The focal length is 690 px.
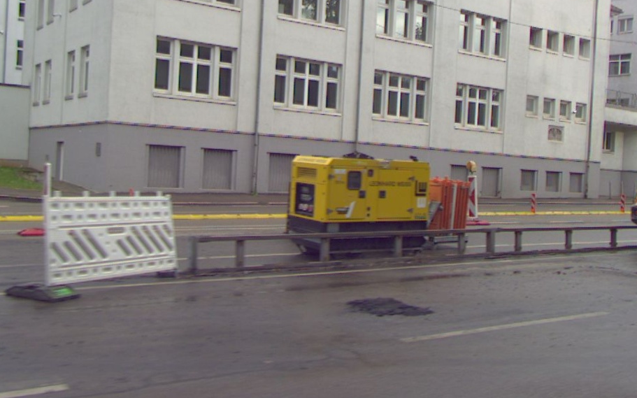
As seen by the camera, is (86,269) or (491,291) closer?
(86,269)

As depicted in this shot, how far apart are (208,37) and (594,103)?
89.2ft

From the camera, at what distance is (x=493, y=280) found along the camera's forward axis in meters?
9.60

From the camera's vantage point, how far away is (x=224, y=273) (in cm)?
925

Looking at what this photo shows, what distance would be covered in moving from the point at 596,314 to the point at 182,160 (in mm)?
22063

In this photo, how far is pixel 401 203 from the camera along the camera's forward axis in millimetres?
11823

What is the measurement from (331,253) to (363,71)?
23.2 m

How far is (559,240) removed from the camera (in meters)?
14.3

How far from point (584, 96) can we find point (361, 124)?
17.9 m

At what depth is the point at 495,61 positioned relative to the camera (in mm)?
38875

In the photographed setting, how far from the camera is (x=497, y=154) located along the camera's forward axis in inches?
1556

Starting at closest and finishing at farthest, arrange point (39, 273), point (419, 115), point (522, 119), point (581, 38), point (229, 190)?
point (39, 273) < point (229, 190) < point (419, 115) < point (522, 119) < point (581, 38)

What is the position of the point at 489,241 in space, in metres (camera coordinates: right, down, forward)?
(3.08, 0.74, 12.92)

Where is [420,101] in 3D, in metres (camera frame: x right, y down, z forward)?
(5.20, -4.82, 35.96)

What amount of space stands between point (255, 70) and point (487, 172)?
52.7 feet

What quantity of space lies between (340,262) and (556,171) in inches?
1378

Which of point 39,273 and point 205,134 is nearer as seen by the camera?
point 39,273

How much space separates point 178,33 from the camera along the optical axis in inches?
1075

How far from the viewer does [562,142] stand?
141 ft

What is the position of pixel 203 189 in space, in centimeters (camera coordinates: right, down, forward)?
(-470, -37, 2791)

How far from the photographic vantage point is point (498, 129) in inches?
1550

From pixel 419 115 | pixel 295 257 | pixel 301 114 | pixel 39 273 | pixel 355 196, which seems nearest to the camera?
pixel 39 273

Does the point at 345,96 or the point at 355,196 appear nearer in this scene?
the point at 355,196
